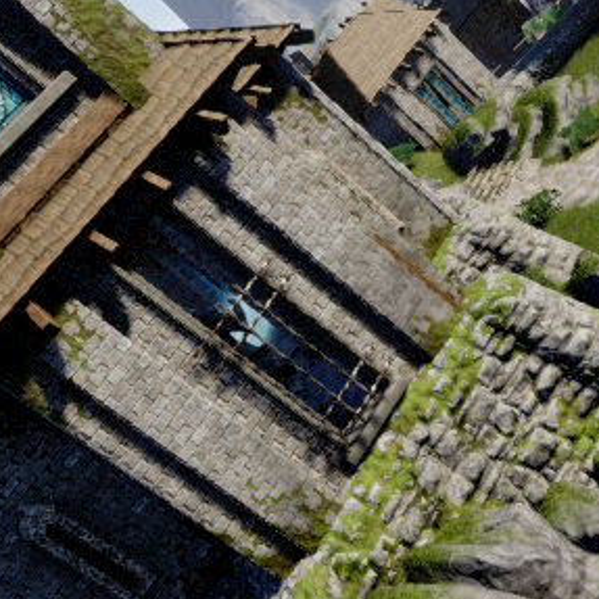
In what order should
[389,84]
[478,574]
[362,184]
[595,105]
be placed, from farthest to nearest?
[389,84], [595,105], [362,184], [478,574]

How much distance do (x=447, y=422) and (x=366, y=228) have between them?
359cm

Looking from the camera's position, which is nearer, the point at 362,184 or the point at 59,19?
the point at 59,19

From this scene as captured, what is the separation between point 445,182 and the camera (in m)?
30.9

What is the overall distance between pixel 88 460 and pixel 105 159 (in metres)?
5.57

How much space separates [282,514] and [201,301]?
103ft

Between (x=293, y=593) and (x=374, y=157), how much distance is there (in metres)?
9.74

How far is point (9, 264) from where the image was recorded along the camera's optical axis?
953 centimetres

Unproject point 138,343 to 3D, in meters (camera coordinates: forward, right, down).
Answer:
(10.07, -2.40, 0.69)

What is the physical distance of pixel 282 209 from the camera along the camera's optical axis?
36.1 feet

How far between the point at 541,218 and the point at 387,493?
16.2m

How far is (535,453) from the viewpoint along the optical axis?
1104cm

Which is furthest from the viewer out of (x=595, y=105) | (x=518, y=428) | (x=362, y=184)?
(x=595, y=105)

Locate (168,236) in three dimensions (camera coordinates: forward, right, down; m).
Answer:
(18.59, -3.58, -1.65)

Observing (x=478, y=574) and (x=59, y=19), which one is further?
(x=59, y=19)

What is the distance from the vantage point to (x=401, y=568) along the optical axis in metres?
10.1

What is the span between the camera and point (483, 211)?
15601 mm

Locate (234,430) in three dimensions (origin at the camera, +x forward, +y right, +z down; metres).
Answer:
(10.06, -0.97, 2.03)

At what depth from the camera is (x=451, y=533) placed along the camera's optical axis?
10198mm

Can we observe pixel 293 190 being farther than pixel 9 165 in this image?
Yes

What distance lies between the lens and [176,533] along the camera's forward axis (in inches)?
494

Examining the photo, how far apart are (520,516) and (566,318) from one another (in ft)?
12.0

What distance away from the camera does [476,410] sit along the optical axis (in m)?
11.1
